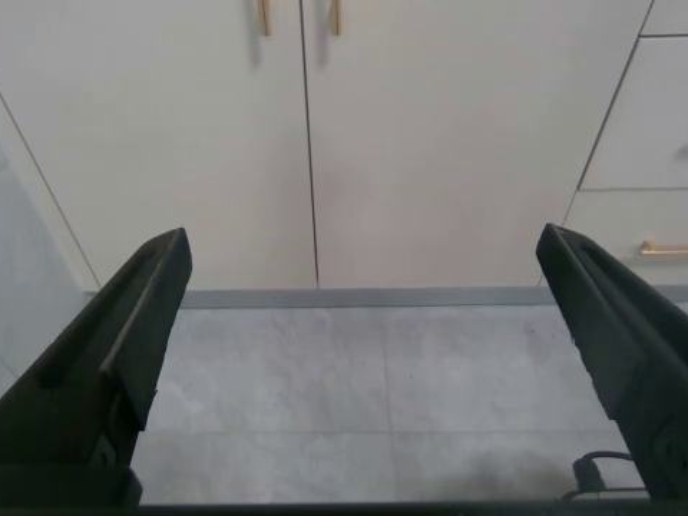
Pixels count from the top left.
depth reading for the pale cabinet doors at (x=298, y=129) (cm): 67.4
lens-to-point at (x=495, y=303) distance (cm): 102.8
the point at (x=376, y=323) vs the point at (x=674, y=177) nearer camera: point at (x=674, y=177)
the point at (x=177, y=383) distance from viewpoint (cm): 89.3
sensor-to-point at (x=482, y=204) distance (cm): 77.5
distance from camera to the point at (x=317, y=73) (cm): 61.7
line length the pale cabinet doors at (x=298, y=129) to the point at (x=317, y=73) (cm): 8.7
